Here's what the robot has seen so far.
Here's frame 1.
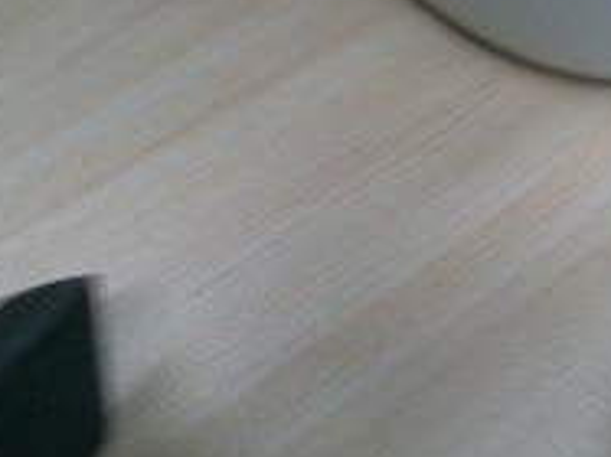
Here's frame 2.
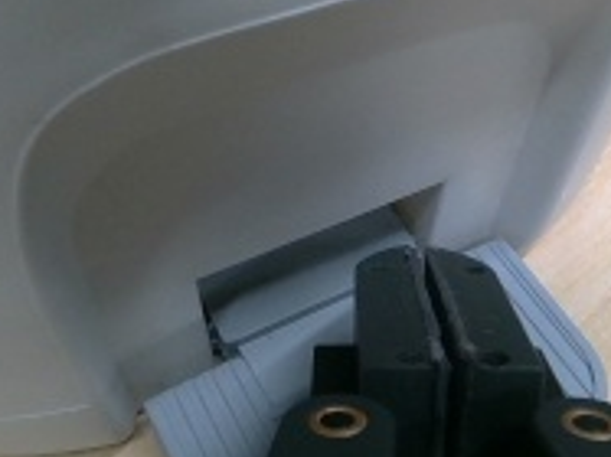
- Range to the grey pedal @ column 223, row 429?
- Roughly 0.090 m.
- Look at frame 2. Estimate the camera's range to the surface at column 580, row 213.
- Around 0.147 m.
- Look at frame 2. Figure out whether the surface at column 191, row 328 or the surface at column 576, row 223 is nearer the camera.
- The surface at column 191, row 328 is in front.
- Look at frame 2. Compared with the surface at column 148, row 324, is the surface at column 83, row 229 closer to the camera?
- yes
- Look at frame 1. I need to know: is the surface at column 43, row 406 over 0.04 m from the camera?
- yes
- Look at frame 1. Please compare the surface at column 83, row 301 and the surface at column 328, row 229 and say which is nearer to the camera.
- The surface at column 83, row 301 is in front.
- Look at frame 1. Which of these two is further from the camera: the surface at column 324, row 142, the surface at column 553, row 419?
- The surface at column 324, row 142.
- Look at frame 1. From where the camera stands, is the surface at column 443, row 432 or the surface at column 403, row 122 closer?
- The surface at column 443, row 432 is closest.
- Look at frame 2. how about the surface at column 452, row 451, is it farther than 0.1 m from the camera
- no
